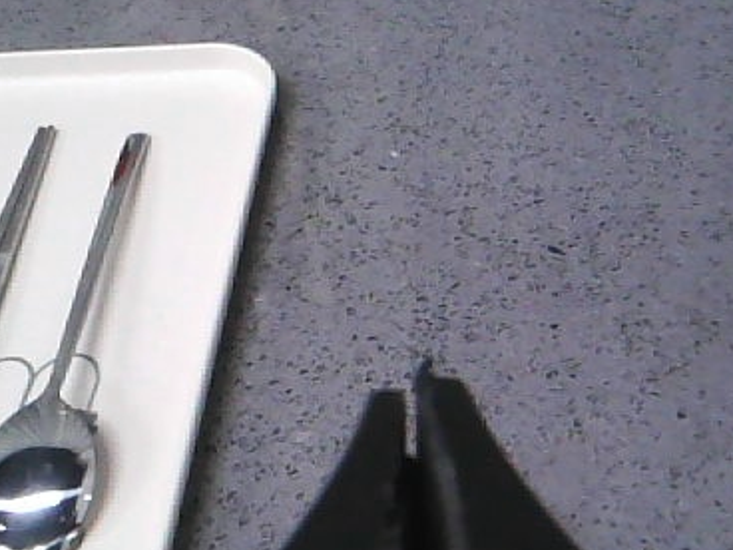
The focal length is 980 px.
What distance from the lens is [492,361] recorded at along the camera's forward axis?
0.310 metres

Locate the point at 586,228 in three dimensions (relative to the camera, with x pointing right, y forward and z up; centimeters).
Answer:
(7.8, 34.4, 1.6)

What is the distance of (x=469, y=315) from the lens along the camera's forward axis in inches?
12.74

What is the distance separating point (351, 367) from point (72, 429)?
8.5cm

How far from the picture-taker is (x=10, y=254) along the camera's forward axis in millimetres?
366

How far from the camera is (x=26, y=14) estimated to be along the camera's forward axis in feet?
1.570

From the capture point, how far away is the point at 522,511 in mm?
86

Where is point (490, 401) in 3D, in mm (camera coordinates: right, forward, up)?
(38, 301, -38)

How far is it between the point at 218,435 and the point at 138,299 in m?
0.065

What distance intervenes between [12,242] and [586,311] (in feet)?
0.690

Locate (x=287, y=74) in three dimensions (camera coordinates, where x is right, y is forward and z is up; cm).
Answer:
(-3.4, 42.4, 8.7)

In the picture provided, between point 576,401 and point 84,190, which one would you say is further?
point 84,190

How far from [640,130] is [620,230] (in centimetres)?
5.5

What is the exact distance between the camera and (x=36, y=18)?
0.475 m

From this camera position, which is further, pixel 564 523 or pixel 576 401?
pixel 576 401

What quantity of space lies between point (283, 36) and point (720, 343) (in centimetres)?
24.1

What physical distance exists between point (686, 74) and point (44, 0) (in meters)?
0.310

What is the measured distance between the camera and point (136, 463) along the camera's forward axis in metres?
0.302

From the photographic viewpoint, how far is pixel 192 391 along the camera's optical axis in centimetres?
30.8

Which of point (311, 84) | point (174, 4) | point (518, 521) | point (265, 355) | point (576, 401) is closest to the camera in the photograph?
point (518, 521)

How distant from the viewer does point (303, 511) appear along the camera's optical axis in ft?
0.937

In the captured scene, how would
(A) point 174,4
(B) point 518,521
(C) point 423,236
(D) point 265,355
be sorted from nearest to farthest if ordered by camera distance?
(B) point 518,521 → (D) point 265,355 → (C) point 423,236 → (A) point 174,4

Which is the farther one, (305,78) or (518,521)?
(305,78)
